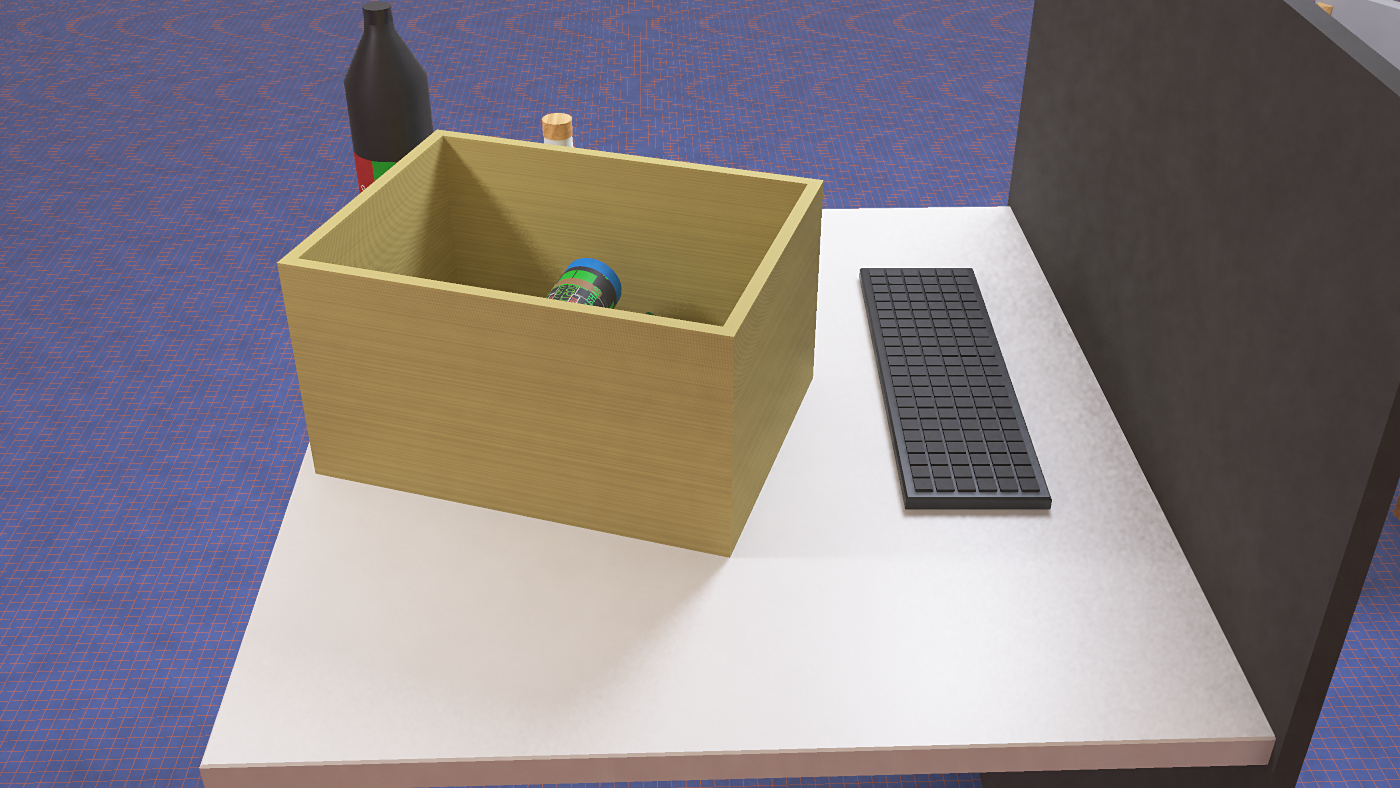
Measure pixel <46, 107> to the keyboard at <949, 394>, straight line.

It's about 3.55 m.

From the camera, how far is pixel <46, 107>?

Its depth is about 4.11 m.

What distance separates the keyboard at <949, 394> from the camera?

Roughly 1.40 m.

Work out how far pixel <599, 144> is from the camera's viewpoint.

Somewhere near 3.89 m.

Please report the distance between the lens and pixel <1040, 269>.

Its depth is about 1.65 m.

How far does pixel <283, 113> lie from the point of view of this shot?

I'd say 4.07 m.

